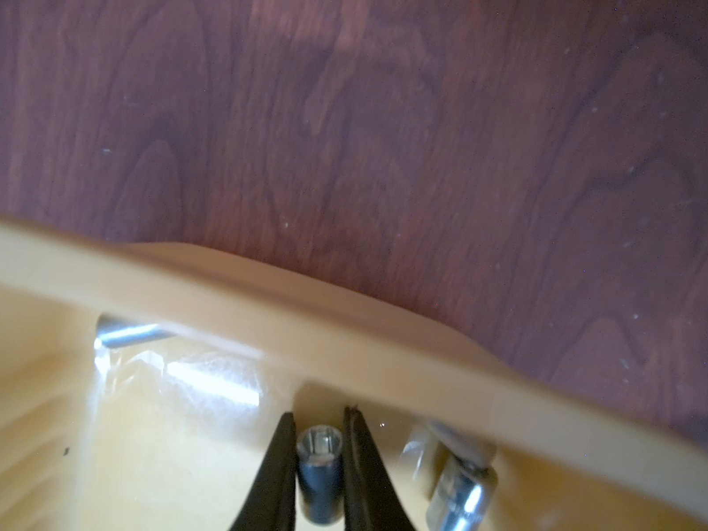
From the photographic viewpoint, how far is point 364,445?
0.078m

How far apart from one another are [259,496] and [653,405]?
12.7 cm

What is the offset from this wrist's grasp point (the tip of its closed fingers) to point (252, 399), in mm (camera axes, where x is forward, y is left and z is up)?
(0, 25, 9)

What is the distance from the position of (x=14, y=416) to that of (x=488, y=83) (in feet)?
0.534

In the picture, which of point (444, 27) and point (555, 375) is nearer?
point (444, 27)

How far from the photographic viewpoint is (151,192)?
8.6 centimetres

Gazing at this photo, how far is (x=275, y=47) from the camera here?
8.2 centimetres

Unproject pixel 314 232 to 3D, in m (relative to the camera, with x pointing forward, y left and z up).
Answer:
(0.091, 0.013, 0.010)

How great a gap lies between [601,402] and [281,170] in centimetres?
12.6

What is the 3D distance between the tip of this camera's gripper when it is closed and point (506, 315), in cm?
6.6

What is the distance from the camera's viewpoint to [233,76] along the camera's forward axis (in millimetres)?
82

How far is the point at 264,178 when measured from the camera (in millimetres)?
88

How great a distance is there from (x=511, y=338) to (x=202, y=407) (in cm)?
10.3

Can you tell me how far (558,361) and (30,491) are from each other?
176mm

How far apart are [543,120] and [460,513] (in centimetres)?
11.2

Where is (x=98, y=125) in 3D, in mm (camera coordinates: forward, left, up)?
(81, 76, 39)

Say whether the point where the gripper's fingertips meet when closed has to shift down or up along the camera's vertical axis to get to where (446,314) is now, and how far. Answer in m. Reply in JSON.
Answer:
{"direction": "up", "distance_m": 0.035}

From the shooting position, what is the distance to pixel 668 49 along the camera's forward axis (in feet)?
0.294

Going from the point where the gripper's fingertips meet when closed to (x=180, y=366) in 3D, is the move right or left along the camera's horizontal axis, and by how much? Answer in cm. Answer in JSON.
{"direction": "left", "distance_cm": 4.9}

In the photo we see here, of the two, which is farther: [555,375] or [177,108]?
[555,375]

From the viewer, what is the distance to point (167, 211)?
87 millimetres

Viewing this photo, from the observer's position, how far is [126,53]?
7.9 cm

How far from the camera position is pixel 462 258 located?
96mm

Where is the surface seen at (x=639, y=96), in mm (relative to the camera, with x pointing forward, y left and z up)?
(91, -80, 44)
